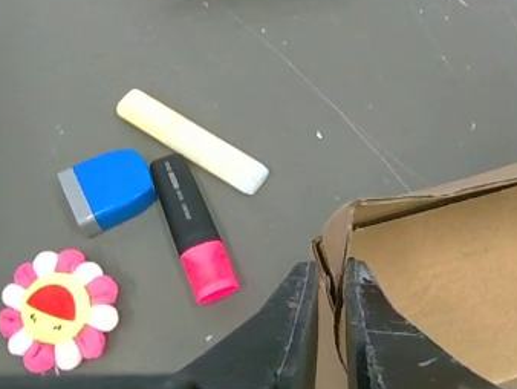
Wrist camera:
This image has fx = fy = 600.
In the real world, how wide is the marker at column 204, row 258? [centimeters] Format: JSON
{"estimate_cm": 2.6}
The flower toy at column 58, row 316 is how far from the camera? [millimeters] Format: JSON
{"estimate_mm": 339}
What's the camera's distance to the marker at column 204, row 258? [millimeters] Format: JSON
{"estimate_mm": 361}
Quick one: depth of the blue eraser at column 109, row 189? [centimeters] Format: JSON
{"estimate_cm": 37.6}
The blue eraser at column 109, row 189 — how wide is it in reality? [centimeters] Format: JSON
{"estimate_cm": 5.2}
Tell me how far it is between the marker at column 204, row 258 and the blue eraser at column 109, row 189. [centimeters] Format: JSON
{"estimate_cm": 7.7}
